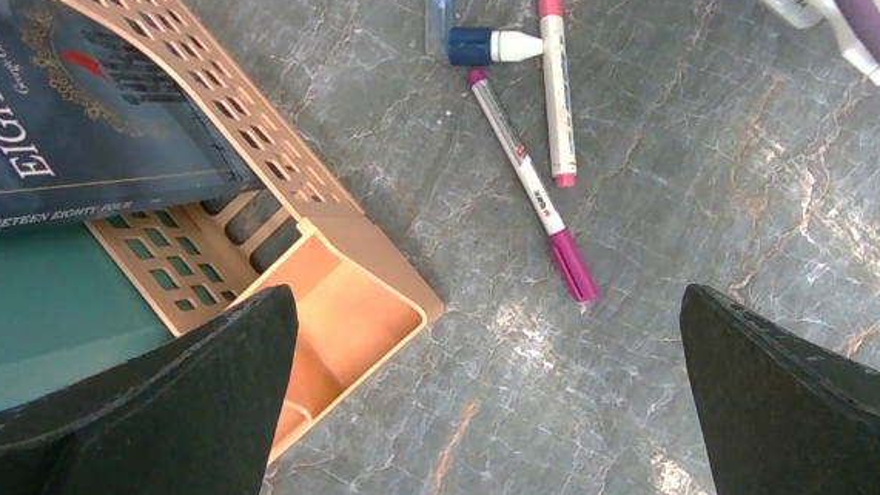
If grasping right here misses the magenta marker seen at column 583, row 289, should the retry be further to the right or left in the camera view? Answer: right
Sorting by position in the frame with the lowest in the image listed first, which of the blue-capped marker seen at column 478, row 47 or the magenta marker seen at column 583, row 289 comes first? Answer: the magenta marker
